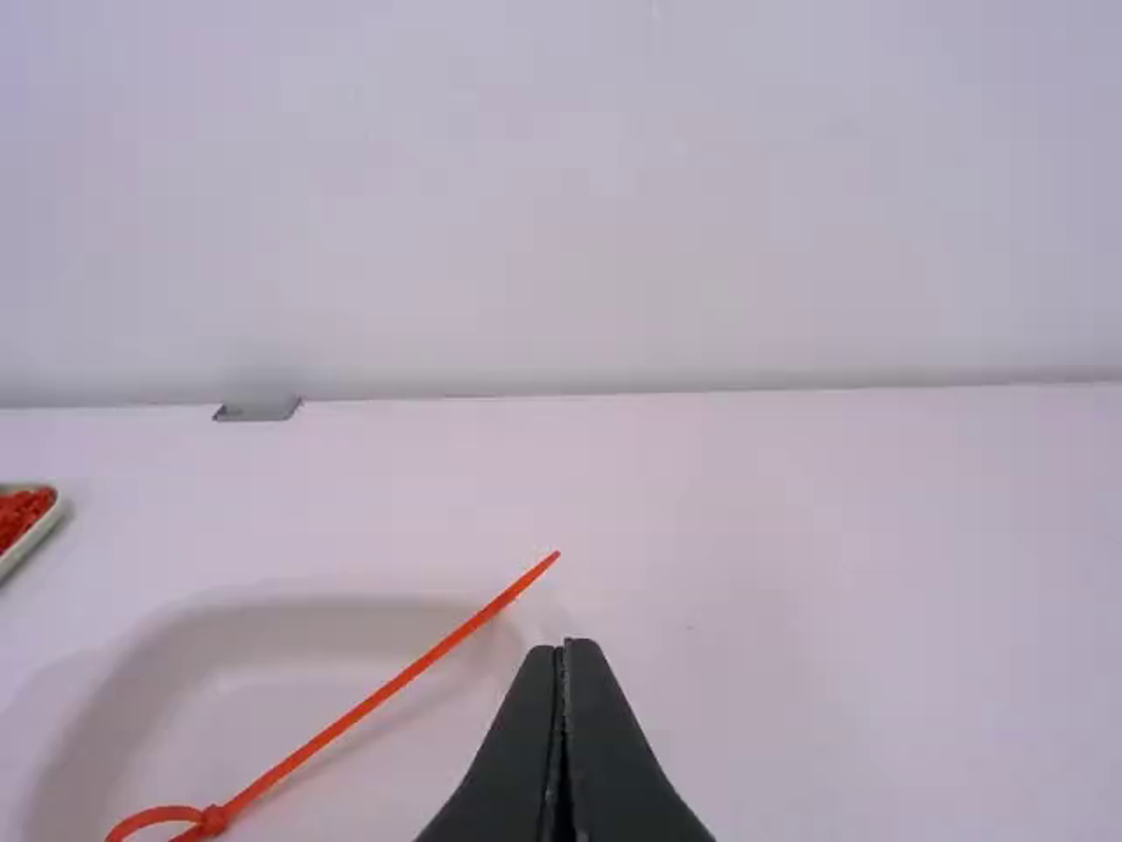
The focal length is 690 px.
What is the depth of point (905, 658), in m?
0.340
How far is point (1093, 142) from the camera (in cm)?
51.1
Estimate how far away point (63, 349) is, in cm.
57.3
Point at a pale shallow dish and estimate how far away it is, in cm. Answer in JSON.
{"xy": [216, 688], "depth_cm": 32.4}
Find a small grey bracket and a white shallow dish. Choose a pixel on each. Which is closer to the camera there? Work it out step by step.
Small grey bracket: at (248, 411), depth ~ 57.4 cm
White shallow dish: at (9, 560), depth ~ 39.4 cm
Depths: 39.4 < 57.4
Answer: white shallow dish
